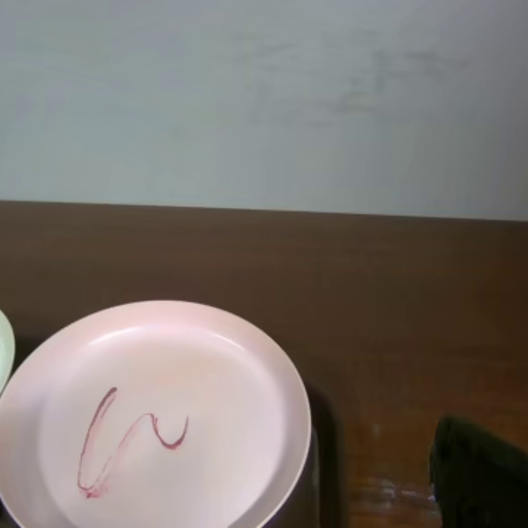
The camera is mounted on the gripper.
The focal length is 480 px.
How far is the white plate at pixel [153, 418] from where the fingertips are? A rough figure will do.
Around 21 centimetres, I'd say.
